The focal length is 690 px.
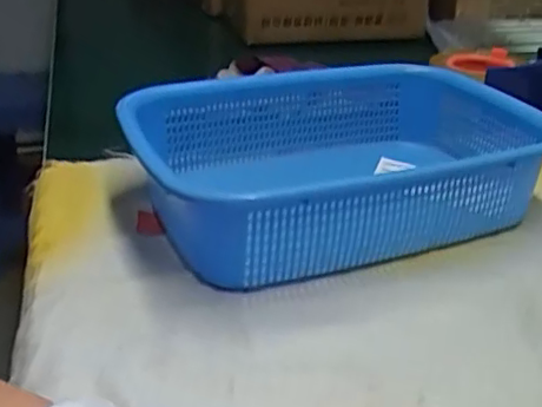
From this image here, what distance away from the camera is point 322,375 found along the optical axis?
0.358 m

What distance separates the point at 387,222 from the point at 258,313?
9.6 cm

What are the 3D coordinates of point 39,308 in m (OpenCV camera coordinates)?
(-0.130, 0.059, 0.412)

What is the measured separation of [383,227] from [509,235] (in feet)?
0.369

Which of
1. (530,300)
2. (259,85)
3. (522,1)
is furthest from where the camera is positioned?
(522,1)

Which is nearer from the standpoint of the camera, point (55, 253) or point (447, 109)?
point (55, 253)

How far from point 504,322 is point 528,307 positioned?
0.95 inches

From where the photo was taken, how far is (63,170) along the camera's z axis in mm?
566

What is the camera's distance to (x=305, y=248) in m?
0.415

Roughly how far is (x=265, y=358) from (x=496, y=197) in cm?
19.7

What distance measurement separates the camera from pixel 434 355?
0.365 metres

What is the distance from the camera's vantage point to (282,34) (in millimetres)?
975

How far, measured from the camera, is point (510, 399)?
0.330 metres

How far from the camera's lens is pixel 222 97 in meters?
0.554

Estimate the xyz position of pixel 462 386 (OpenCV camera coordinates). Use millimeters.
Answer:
(95, 91, 343)

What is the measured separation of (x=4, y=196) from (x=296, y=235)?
168.0 centimetres

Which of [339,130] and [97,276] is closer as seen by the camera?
[97,276]

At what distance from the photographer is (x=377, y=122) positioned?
0.612 m

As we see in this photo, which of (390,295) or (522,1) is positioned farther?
(522,1)

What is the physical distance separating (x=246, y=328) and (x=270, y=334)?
0.014 metres

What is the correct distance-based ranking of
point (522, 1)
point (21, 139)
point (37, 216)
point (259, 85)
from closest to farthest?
point (37, 216)
point (259, 85)
point (522, 1)
point (21, 139)

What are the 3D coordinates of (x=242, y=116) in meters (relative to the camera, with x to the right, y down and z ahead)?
(-0.023, -0.071, 0.563)

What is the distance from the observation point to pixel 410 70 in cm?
60.4
